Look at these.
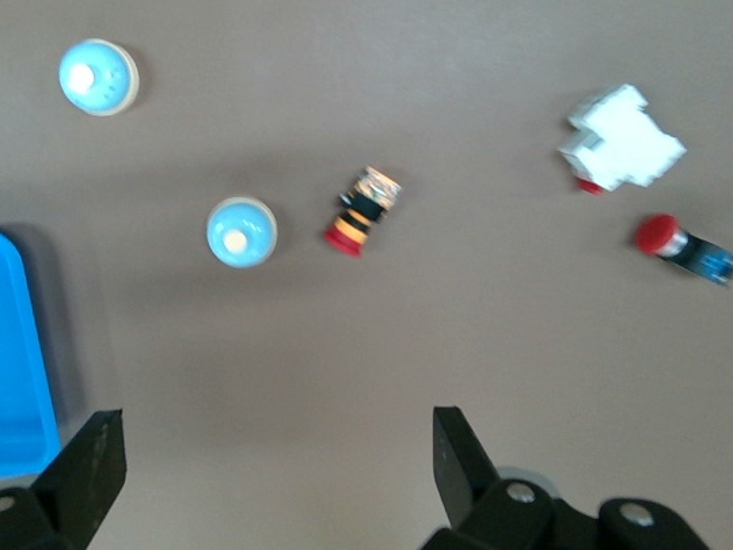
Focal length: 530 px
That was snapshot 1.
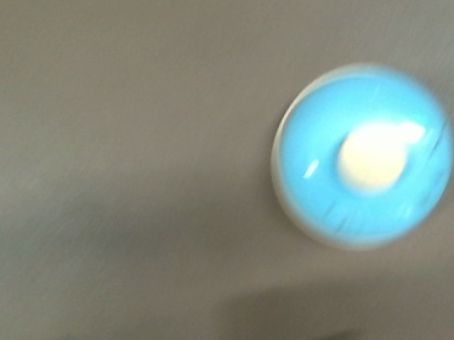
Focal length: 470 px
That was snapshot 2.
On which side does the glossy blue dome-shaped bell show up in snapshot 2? right
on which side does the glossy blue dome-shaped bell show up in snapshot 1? left
